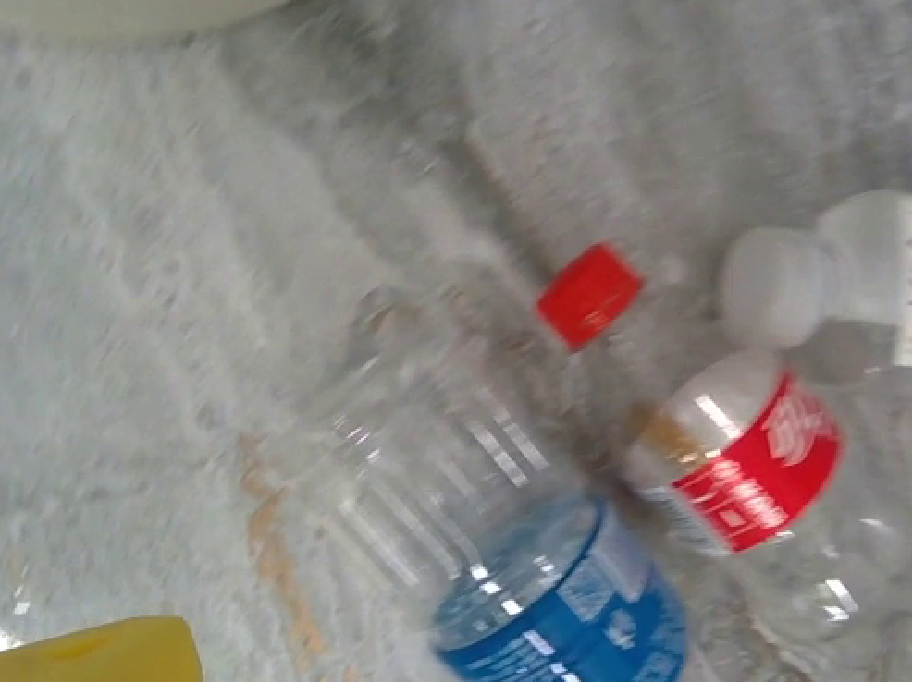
- If I tell someone standing where the camera is to look left of the red-label bottle located at 751,479 to find the red cap located at 591,294, is that correct advice?
Options: no | yes
- yes
- Cropping away the upper part of the picture bit by bit, which of the red cap located at 591,294 or the blue-label bottle located at 557,636 is the last to remain?
Options: the blue-label bottle | the red cap
- the blue-label bottle
- If the red-label bottle located at 751,479 and the red cap located at 591,294 traded places in a tray, with the red-label bottle located at 751,479 moving to where the red cap located at 591,294 is, which way in the image would the red-label bottle located at 751,479 move, left or right?
Options: right | left
- left
